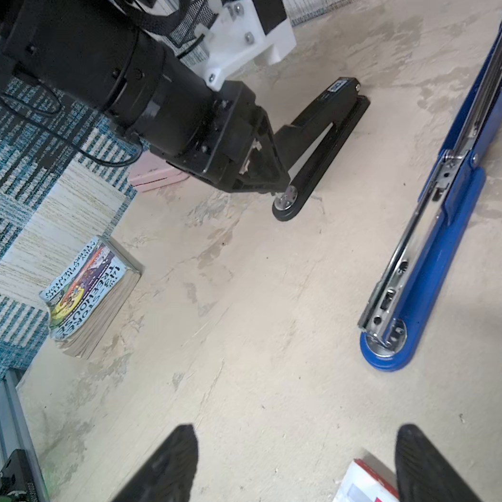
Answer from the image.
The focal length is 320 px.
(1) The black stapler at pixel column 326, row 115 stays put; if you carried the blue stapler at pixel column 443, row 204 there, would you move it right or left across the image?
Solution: left
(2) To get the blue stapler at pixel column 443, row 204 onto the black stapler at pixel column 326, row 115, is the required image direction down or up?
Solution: up
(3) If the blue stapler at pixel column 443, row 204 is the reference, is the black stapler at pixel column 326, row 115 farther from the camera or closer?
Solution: farther
